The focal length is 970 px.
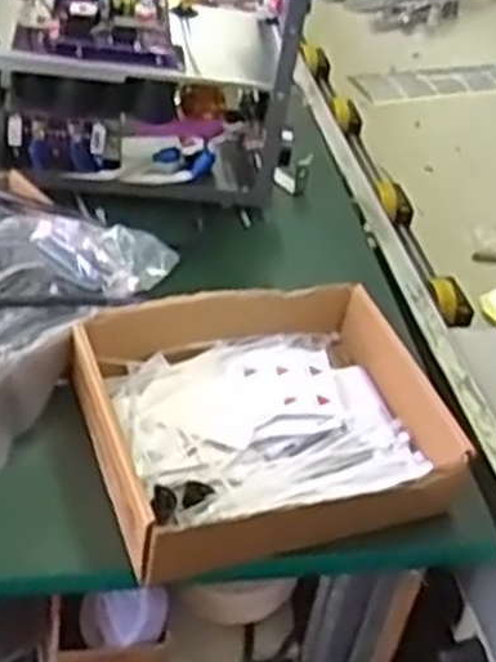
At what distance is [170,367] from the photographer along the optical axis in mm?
695

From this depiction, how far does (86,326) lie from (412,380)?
222 millimetres

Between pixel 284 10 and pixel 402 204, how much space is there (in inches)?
11.62

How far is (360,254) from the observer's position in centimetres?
86.8

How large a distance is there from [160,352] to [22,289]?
0.11 metres

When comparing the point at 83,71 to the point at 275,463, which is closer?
the point at 275,463

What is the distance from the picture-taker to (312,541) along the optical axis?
0.59m

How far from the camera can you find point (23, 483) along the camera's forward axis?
0.65 m

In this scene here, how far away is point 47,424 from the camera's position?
67.1 centimetres

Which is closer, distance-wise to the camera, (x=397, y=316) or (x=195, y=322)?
(x=195, y=322)

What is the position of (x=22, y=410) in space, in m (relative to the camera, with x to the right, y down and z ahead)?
(-0.145, 0.050, 0.640)

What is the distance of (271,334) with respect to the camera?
2.424 ft

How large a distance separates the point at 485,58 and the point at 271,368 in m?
1.04

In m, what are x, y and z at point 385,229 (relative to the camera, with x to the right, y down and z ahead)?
(0.130, -0.095, 0.906)

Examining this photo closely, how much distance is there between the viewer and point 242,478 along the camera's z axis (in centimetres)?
61.8

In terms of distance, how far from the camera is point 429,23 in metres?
1.56

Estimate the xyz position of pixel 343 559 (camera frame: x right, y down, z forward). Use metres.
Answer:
(0.061, 0.143, 0.633)

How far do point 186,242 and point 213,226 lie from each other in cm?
3.9

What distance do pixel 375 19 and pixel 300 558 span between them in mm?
1143

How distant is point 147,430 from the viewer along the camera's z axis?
638 millimetres
